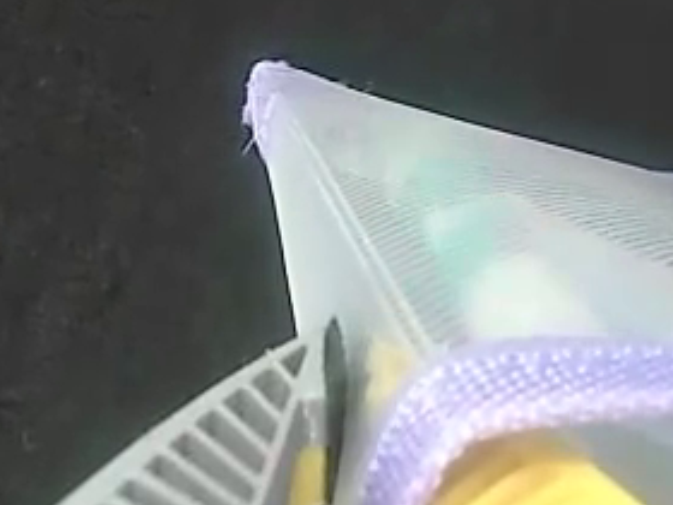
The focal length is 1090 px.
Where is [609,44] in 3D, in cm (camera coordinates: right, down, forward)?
(7.8, -5.9, 30.3)

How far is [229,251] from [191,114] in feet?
0.12

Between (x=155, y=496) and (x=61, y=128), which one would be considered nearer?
(x=155, y=496)

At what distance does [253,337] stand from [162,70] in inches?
2.97

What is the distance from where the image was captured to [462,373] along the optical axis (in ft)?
0.35

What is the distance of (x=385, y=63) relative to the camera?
11.78 inches

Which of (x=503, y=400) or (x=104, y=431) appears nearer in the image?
(x=503, y=400)

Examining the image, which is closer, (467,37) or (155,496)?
(155,496)

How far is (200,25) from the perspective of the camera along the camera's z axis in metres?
0.29

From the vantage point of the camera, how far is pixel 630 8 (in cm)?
30.2

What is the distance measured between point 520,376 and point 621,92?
217 mm

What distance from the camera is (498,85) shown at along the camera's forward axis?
302mm

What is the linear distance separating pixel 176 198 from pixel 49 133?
36 millimetres

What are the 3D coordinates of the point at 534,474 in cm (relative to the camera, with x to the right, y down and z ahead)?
(1.9, 2.1, 10.5)

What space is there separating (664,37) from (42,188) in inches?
6.94

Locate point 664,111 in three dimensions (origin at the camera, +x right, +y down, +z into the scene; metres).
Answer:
(0.094, -0.040, 0.305)

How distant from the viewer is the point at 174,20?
294mm

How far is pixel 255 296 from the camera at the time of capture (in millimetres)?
301

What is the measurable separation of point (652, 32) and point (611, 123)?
0.03 metres

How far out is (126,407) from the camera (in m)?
0.30

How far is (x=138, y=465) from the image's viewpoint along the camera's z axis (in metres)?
0.11
